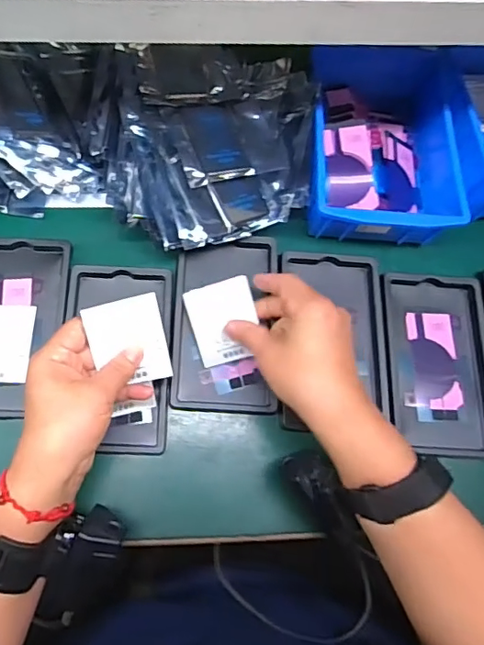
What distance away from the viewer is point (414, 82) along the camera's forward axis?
52.5 cm

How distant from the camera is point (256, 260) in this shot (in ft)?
1.64

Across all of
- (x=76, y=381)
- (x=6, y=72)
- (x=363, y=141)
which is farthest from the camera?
(x=363, y=141)

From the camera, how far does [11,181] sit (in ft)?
1.48

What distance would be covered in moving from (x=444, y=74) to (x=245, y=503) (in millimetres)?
436

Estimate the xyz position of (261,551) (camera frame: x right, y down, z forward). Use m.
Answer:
(0.015, 0.208, 0.504)

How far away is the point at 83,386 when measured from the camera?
13.78 inches

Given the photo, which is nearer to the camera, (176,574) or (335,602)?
(335,602)

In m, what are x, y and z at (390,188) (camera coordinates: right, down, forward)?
(0.141, -0.131, 0.502)

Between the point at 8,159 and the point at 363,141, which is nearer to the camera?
the point at 8,159

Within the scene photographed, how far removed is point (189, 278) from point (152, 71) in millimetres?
200

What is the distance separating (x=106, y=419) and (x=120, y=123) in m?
0.26

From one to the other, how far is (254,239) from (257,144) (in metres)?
0.09

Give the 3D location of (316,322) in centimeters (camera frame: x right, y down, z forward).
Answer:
(5.2, -0.2, 38.1)

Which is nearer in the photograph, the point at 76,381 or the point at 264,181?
the point at 76,381

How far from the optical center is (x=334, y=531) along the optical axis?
1.380ft

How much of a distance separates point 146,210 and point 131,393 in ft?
0.52

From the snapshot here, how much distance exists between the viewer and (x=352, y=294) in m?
0.51

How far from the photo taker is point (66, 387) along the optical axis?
0.34m

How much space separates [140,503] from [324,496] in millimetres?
153

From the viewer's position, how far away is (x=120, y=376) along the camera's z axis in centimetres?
37.4

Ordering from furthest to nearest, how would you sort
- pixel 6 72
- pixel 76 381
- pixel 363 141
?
pixel 363 141 → pixel 6 72 → pixel 76 381

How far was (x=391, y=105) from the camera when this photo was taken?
54.6cm
